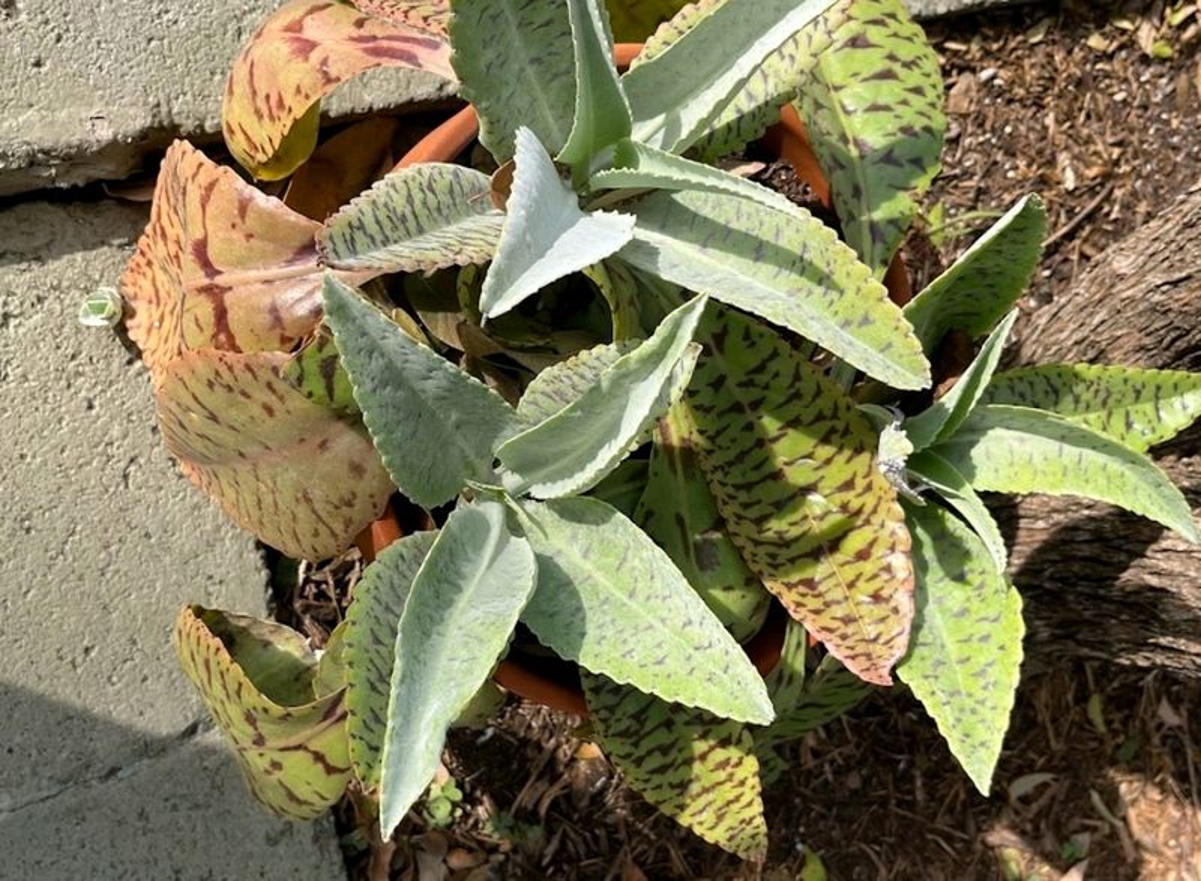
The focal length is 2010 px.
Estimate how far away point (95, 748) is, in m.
1.155
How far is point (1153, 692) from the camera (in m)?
1.274
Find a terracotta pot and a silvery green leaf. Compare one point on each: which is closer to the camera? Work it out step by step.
Terracotta pot: at (386, 530), depth ≈ 94.9 cm
Silvery green leaf: at (449, 643), depth ≈ 80.0 cm
Depths: 80.0 < 94.9
Closer: silvery green leaf
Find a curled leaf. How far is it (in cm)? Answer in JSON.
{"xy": [267, 709], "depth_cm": 88.1}
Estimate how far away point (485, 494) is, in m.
0.858
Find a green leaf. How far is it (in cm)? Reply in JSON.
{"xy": [803, 493], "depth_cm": 90.0}
